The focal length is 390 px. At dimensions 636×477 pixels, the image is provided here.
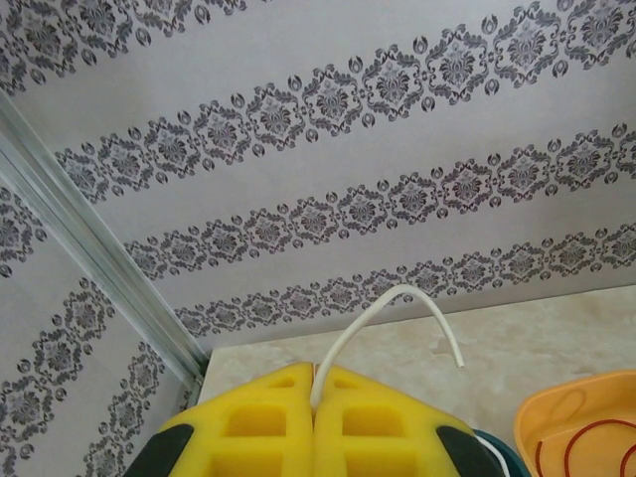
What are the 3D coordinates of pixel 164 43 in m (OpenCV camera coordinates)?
(-0.135, -0.182, 0.356)

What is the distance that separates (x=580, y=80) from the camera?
0.361m

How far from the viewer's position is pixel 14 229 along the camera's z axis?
40.7 centimetres

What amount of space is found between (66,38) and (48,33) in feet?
0.050

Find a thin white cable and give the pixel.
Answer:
(400, 289)

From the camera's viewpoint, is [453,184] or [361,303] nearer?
[453,184]

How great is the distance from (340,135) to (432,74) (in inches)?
4.13

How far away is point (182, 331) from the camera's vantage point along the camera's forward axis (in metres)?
0.610

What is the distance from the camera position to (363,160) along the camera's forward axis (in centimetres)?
42.2

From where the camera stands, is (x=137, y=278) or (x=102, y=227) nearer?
(x=102, y=227)

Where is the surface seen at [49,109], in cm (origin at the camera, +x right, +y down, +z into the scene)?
(-27.1, -13.6, 39.9)

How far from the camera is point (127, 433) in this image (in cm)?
50.3

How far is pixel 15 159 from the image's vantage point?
1.335 ft

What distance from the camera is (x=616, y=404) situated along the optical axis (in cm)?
38.8

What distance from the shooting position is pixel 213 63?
366 millimetres

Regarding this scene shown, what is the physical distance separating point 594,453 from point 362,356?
0.890ft

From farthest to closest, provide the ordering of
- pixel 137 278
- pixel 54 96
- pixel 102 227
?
pixel 137 278 > pixel 102 227 > pixel 54 96

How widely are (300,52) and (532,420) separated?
0.421 meters
